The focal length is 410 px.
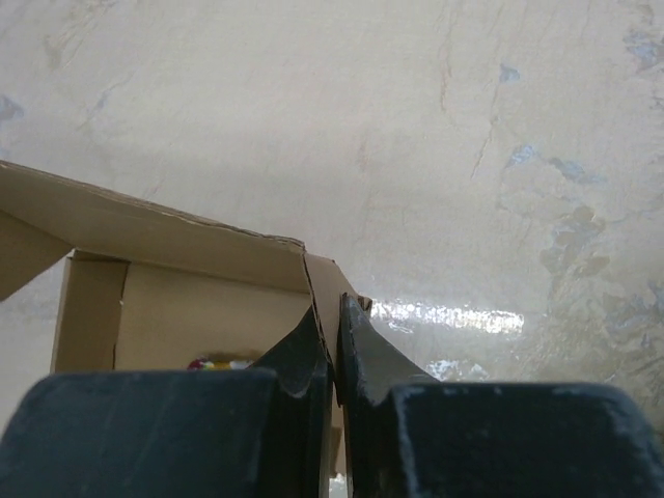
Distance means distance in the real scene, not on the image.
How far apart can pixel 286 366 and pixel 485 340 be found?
0.233m

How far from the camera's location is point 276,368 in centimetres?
8.1

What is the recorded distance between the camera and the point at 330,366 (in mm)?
88

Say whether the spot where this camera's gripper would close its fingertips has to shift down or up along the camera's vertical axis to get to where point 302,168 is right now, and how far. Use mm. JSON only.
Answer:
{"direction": "up", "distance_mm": 85}

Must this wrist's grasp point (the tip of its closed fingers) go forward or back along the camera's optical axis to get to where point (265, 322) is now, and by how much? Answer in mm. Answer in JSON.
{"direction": "forward", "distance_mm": 128}

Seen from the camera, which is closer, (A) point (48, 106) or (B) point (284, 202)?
(B) point (284, 202)

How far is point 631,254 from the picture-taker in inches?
11.46

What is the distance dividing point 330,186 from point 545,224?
6.36 inches

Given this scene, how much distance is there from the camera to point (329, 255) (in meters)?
0.301

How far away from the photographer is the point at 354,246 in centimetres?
30.1

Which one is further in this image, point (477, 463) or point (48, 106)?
point (48, 106)

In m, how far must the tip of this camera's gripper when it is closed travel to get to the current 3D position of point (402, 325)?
0.149

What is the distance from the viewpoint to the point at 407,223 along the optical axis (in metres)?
0.303

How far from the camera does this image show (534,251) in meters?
0.295

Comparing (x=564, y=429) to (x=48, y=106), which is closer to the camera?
(x=564, y=429)

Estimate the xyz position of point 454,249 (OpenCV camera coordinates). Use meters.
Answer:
(0.084, -0.004, 0.298)

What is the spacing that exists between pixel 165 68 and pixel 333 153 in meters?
0.163

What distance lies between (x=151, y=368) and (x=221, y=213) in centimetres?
12.2

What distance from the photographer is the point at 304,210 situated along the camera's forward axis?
0.309 meters

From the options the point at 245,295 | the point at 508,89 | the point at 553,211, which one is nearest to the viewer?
the point at 245,295

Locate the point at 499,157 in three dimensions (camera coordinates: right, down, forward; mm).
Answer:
(122, -75, 311)

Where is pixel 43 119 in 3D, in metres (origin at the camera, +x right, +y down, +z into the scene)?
(-0.247, -0.112, 0.334)

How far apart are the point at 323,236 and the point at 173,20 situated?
235 mm

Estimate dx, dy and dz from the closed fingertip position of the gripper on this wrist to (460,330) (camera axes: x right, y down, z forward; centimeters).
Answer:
(8.5, 3.5, 13.6)

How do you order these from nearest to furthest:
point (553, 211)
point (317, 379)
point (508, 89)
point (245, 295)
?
point (317, 379)
point (245, 295)
point (553, 211)
point (508, 89)

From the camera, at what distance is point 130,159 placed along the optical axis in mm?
324

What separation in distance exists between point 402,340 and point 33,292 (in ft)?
0.910
